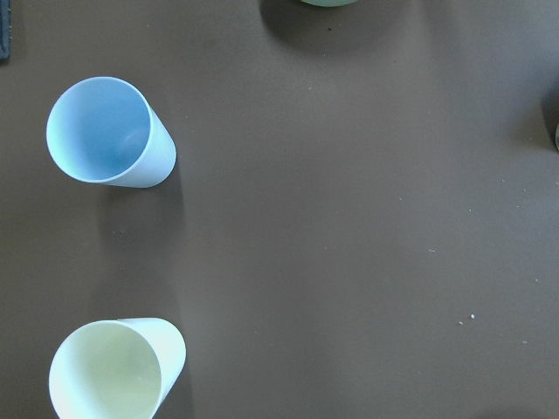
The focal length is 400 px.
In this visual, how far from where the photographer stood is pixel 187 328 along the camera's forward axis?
34.2cm

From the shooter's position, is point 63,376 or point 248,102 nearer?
point 63,376

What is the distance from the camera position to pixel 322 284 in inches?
13.31

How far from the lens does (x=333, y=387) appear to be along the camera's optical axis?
328mm

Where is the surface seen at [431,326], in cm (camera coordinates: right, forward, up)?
(12.3, 32.8, -9.6)

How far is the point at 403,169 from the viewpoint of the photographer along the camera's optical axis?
34.5 cm

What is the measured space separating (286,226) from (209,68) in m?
0.161

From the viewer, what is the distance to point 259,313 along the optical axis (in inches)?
13.35

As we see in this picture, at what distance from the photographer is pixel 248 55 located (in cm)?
36.8

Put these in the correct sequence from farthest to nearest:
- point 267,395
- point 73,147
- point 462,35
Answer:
point 462,35 → point 267,395 → point 73,147

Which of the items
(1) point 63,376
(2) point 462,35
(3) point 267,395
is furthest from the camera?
(2) point 462,35

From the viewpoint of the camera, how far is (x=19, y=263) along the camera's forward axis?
0.360 m

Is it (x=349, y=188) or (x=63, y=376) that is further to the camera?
(x=349, y=188)

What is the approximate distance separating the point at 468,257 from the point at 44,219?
0.369 metres

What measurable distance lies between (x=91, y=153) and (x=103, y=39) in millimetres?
126

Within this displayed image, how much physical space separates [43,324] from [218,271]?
16.2cm

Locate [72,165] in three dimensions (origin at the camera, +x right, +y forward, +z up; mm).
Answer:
(-152, 296, 31)

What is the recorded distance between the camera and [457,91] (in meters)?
0.349

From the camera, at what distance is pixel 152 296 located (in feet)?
1.141

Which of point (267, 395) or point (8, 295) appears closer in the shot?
point (267, 395)

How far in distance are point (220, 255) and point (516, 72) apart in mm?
300

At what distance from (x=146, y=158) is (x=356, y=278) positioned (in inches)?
7.53

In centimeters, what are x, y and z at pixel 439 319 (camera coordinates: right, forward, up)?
(12.9, 32.8, -9.0)
